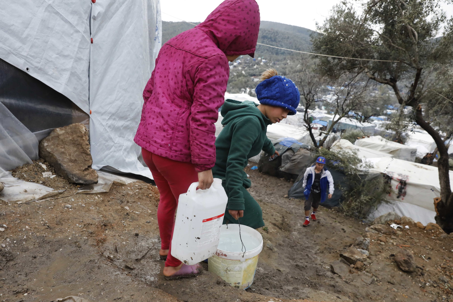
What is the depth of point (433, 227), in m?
5.156
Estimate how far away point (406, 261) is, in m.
3.562
